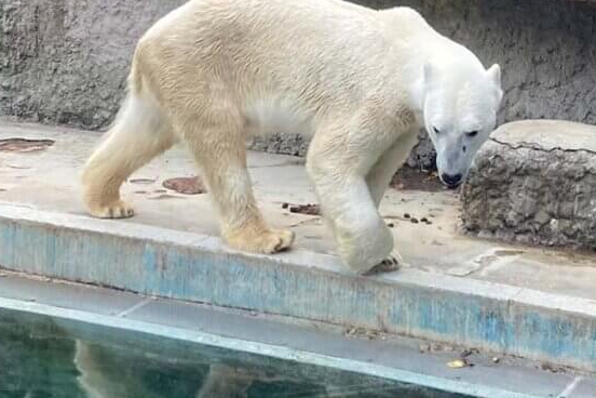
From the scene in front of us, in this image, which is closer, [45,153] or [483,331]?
[483,331]

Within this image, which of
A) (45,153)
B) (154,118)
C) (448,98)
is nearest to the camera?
(448,98)

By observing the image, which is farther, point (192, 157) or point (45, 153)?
point (45, 153)

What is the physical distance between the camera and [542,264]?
479 cm

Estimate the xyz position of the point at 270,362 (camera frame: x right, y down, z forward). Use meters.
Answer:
(-0.08, 0.47, 4.24)

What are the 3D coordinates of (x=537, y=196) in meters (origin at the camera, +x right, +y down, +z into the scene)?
(0.81, -0.01, 4.96)

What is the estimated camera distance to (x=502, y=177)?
16.4 feet

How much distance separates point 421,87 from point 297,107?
20.1 inches

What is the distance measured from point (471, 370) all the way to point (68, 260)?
1.46m

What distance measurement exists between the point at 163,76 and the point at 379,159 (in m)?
0.73

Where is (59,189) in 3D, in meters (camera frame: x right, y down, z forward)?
(-0.88, -0.03, 5.45)

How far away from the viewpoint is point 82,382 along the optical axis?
13.4 feet

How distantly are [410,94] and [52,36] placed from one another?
2727 mm

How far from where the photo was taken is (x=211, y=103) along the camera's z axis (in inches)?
182

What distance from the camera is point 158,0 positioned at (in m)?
6.39

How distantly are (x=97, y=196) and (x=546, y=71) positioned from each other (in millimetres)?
1962

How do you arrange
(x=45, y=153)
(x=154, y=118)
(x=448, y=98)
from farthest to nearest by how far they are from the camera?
(x=45, y=153) > (x=154, y=118) > (x=448, y=98)

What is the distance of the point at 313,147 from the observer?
14.5 ft

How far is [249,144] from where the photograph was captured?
637 centimetres

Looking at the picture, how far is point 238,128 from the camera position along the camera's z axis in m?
4.66

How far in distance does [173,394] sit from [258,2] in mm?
1325

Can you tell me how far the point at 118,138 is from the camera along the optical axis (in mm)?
5007

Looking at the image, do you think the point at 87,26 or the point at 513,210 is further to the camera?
the point at 87,26
